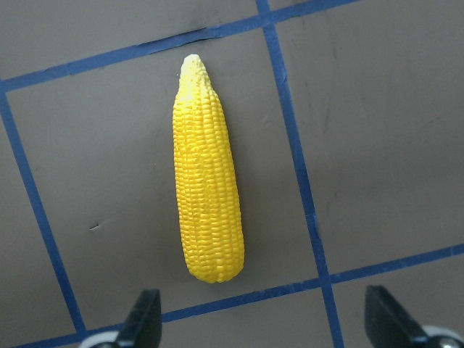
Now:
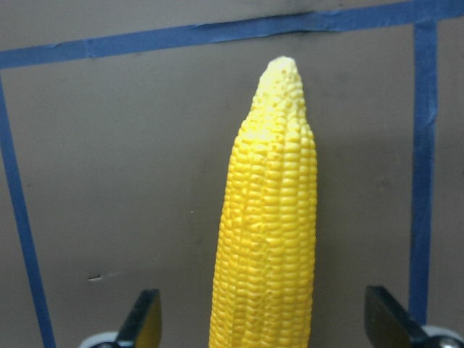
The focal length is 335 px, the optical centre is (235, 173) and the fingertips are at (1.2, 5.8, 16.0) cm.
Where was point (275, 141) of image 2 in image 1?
[195, 99]
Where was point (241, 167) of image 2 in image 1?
[179, 118]
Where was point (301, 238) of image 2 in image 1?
[221, 153]
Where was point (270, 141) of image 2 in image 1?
[192, 99]
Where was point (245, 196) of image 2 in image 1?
[184, 134]
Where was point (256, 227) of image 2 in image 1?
[194, 149]
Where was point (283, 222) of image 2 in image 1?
[209, 144]
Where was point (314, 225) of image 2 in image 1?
[228, 147]
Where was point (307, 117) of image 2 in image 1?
[212, 86]
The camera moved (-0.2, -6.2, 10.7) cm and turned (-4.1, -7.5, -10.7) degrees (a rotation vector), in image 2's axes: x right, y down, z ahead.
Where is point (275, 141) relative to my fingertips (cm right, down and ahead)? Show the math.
Match in image 1: (195, 99)
Lens distortion: small
Corrected for the turn = (195, 99) rotated by (4.1, 7.5, 10.7) degrees = (255, 72)
Parallax in y = 72 - 141 = -69 px
Pixels from centre = 72 - 173 = -101 px
Depth = (focal length * move down - pixels from centre * move ahead) / parallax = (335 * (-6.2) - (-101) * 10.7) / (-69) = (-2077 - (-1080.7)) / (-69) = -996.3 / (-69) = 14.4 cm
Right of the camera = (x - centre x) * depth / focal length = (275 - 235) * 14.4 / 335 = 1.7 cm
Down from the camera = (y - centre y) * depth / focal length = (141 - 173) * 14.4 / 335 = -1.4 cm
Offset = (right, down, depth) - fingertips = (1.7, -1.4, 14.4) - (1.2, 5.8, 16.0) = (0.5, -7.2, -1.6) cm
Between the fingers? no
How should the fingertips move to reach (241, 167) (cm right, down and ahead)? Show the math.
Match in image 1: (179, 118)
Lens distortion: small
Corrected for the turn = (179, 118) rotated by (4.1, 7.5, 10.7) degrees = (236, 88)
Parallax in y = 88 - 167 = -79 px
Pixels from centre = 88 - 173 = -85 px
Depth = (focal length * move down - pixels from centre * move ahead) / parallax = (335 * (-6.2) - (-85) * 10.7) / (-79) = (-2077 - (-909.5)) / (-79) = -1167.5 / (-79) = 14.8 cm
Right of the camera = (x - centre x) * depth / focal length = (241 - 235) * 14.8 / 335 = 0.3 cm
Down from the camera = (y - centre y) * depth / focal length = (167 - 173) * 14.8 / 335 = -0.3 cm
Offset = (right, down, depth) - fingertips = (0.3, -0.3, 14.8) - (1.2, 5.8, 16.0) = (-0.9, -6.1, -1.2) cm
Between the fingers? no
